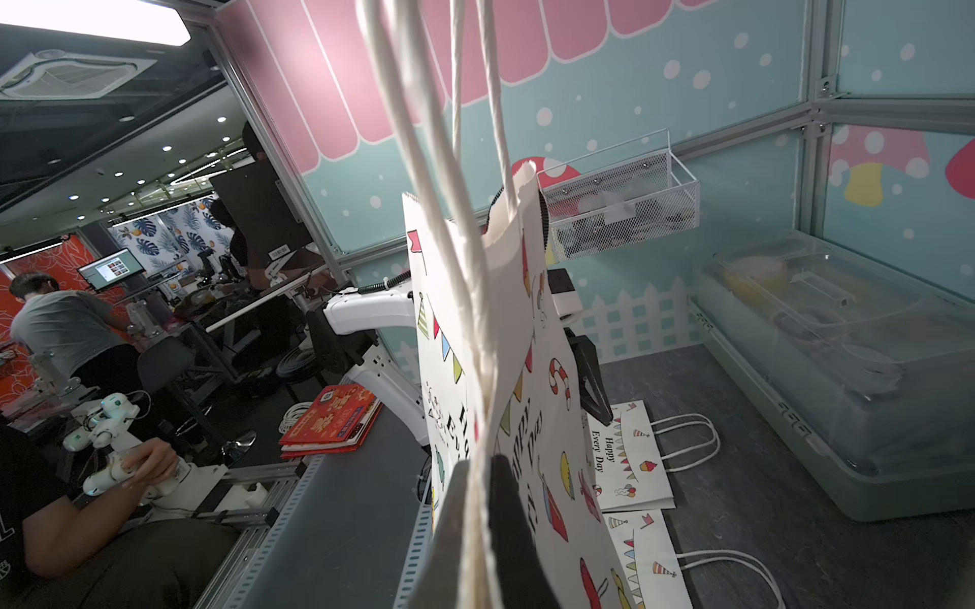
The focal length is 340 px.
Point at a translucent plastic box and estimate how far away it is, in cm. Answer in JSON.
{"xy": [858, 339], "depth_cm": 42.7}
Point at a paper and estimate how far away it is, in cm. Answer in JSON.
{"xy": [631, 476], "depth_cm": 58.6}
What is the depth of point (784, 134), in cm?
62.8
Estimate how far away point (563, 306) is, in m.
0.31
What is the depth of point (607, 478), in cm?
60.0
